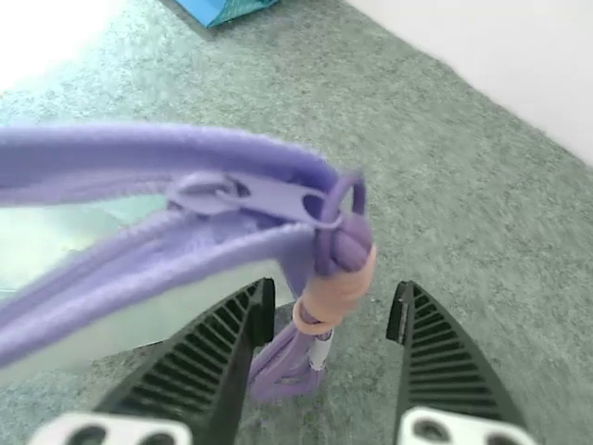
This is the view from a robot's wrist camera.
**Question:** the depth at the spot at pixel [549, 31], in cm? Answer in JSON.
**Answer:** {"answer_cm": 31}

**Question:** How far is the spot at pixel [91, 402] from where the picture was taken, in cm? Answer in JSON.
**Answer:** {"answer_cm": 23}

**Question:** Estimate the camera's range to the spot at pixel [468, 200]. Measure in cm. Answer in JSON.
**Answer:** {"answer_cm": 32}

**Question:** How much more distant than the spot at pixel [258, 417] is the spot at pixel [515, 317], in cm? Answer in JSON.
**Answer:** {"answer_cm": 4}

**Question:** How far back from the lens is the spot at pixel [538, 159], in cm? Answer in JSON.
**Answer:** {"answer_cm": 35}

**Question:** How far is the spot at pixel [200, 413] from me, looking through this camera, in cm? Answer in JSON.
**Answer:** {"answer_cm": 8}

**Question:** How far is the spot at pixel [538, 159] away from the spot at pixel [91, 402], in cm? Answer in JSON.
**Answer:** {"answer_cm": 36}

